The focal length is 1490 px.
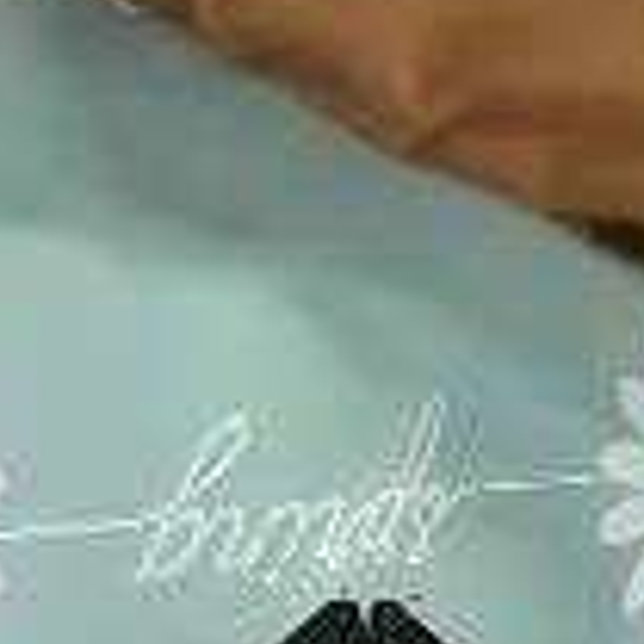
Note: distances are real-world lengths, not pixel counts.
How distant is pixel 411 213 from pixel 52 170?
10.1 cm

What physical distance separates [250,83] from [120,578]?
11.4 centimetres

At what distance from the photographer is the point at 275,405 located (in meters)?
0.349

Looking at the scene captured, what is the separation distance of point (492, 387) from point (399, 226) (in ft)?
0.181

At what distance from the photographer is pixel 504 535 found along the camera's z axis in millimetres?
404

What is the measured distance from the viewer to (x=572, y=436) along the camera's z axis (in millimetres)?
419

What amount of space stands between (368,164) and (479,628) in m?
0.131

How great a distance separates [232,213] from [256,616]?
3.73 inches

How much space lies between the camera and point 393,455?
375 millimetres

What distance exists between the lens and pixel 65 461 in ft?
1.032

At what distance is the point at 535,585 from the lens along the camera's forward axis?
1.358 ft

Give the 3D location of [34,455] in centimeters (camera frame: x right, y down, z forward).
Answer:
(-5.9, 2.8, 31.0)

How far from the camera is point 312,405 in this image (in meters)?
0.357

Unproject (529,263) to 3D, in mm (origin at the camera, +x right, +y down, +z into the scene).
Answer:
(56, -16, 403)

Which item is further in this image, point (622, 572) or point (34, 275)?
point (622, 572)

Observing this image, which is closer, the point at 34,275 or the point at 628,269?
the point at 34,275

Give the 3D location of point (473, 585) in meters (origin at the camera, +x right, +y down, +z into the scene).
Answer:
(0.041, 0.071, 0.398)

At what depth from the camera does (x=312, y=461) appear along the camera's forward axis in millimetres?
358

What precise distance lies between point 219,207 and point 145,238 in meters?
0.021

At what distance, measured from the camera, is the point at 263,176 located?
0.343 metres

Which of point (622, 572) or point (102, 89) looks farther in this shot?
point (622, 572)
